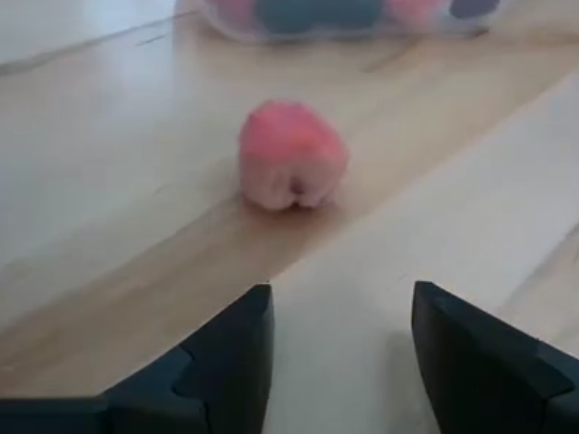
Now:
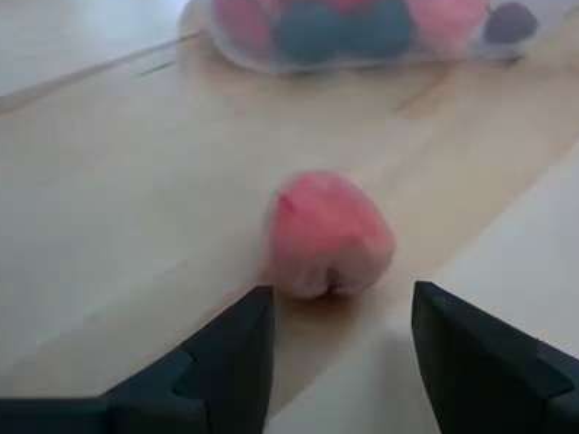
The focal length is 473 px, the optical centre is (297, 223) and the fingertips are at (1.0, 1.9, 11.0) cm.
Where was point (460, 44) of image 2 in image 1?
[426, 16]
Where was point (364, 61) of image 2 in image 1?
[339, 32]
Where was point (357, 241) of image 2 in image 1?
[314, 148]
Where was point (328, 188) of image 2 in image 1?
[290, 109]
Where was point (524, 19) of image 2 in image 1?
out of view
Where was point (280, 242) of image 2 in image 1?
[247, 154]
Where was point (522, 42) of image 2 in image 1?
[486, 16]
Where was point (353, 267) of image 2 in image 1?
[312, 174]
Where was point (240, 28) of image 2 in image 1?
[226, 2]
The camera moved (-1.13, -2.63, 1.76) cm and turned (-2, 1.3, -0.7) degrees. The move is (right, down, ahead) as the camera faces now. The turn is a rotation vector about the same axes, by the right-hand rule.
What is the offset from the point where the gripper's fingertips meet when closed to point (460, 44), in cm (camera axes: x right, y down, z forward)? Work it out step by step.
Match in image 1: (426, 16)
Lens distortion: small
Without the rotation = (426, 16) rotated by (2, -1.3, 0.7) degrees = (419, -1)
Disparity in y = -1 - 44 = -45 px
Pixels from centre = -1 - 223 = -224 px
Depth = (focal length * move down - pixels from centre * move ahead) / disparity = (473 * (-2.63) - (-224) * 1.76) / (-45) = (-1243.99 - (-394.24)) / (-45) = -849.75 / (-45) = 18.9 cm
Right of the camera = (x - centre x) * depth / focal length = (460 - 297) * 18.9 / 473 = 6.5 cm
Down from the camera = (y - centre y) * depth / focal length = (44 - 223) * 18.9 / 473 = -7.2 cm
Offset = (right, down, depth) - fingertips = (6.5, -7.2, 18.9) - (1.0, 1.9, 11.0) = (5.5, -9.1, 7.9) cm
Would the fingertips close on that exact spot? no
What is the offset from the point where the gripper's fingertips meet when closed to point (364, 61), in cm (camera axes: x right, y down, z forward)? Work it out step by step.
Match in image 1: (339, 32)
Lens distortion: small
Without the rotation = (339, 32) rotated by (2, -1.3, 0.7) degrees = (331, 13)
Disparity in y = 13 - 61 = -48 px
Pixels from centre = 13 - 223 = -210 px
Depth = (focal length * move down - pixels from centre * move ahead) / disparity = (473 * (-2.63) - (-210) * 1.76) / (-48) = (-1243.99 - (-369.6)) / (-48) = -874.39 / (-48) = 18.2 cm
Right of the camera = (x - centre x) * depth / focal length = (364 - 297) * 18.2 / 473 = 2.6 cm
Down from the camera = (y - centre y) * depth / focal length = (61 - 223) * 18.2 / 473 = -6.2 cm
Offset = (right, down, depth) - fingertips = (2.6, -6.2, 18.2) - (1.0, 1.9, 11.0) = (1.6, -8.1, 7.2) cm
Would the fingertips close on that exact spot? no
